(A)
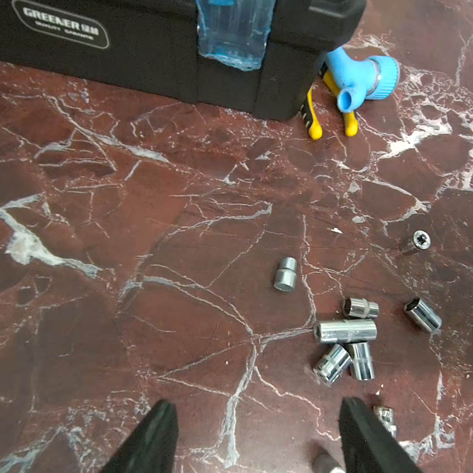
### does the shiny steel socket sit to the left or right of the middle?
right

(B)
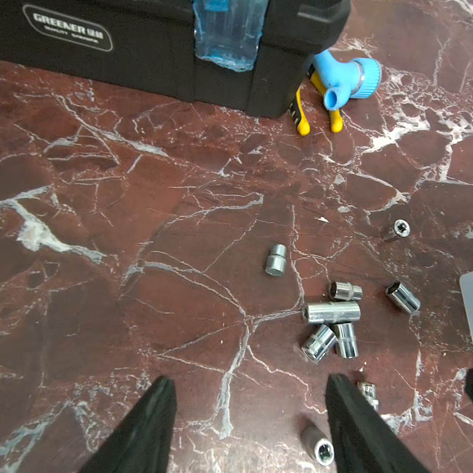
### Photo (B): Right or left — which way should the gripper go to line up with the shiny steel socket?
right

